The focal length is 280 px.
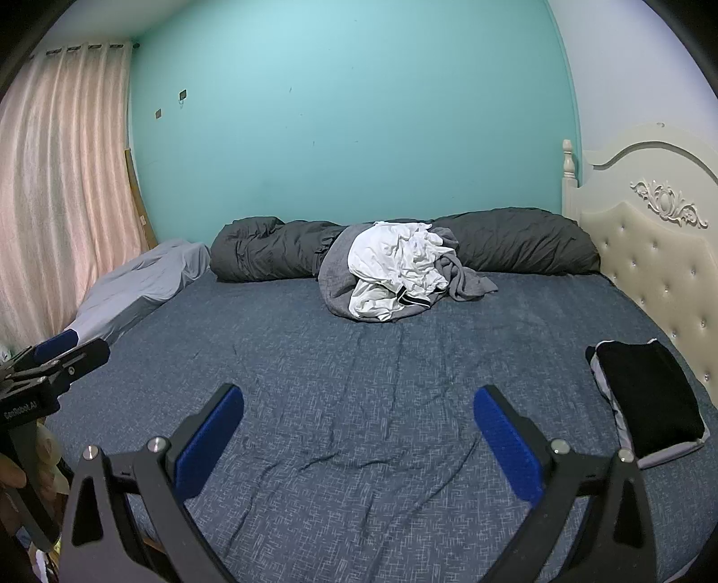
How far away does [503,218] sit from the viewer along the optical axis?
1.01 metres

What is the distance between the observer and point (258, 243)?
116.4 cm

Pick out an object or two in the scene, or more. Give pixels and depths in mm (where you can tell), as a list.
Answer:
- dark grey duvet roll (516, 242): 898 mm
- blue sheet (337, 359): 681 mm
- cream padded headboard (660, 260)

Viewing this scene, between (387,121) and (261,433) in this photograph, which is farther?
(387,121)

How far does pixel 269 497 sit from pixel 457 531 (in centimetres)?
30.6

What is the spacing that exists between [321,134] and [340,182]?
278 mm

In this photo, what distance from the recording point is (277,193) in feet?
4.49

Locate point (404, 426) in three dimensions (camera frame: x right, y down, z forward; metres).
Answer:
(0.086, 0.227, 0.490)

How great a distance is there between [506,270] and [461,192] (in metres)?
0.48

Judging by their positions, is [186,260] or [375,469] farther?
[186,260]

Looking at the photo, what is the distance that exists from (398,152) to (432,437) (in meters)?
1.20

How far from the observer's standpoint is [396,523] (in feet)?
1.04

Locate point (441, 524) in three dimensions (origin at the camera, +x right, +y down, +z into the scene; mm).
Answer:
(122, 321, 302)

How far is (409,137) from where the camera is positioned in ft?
3.62

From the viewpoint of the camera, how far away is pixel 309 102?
109.0 centimetres

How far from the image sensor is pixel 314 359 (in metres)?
0.69

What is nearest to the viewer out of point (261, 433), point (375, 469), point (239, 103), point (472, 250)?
point (375, 469)

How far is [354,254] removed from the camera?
89.7cm
